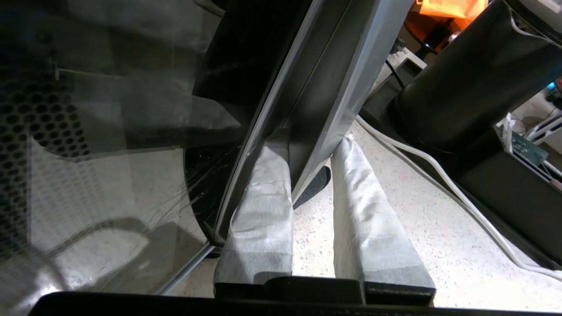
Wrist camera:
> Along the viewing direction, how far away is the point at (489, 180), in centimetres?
37.2 cm.
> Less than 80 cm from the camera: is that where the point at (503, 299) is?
Yes.
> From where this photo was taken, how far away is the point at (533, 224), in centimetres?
36.6 cm.
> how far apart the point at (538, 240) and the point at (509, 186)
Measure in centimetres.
9.0 cm.
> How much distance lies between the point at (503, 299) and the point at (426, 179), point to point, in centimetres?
16.6 cm.
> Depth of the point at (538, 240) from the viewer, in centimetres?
37.2 cm.
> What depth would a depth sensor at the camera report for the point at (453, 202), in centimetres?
39.7 cm.
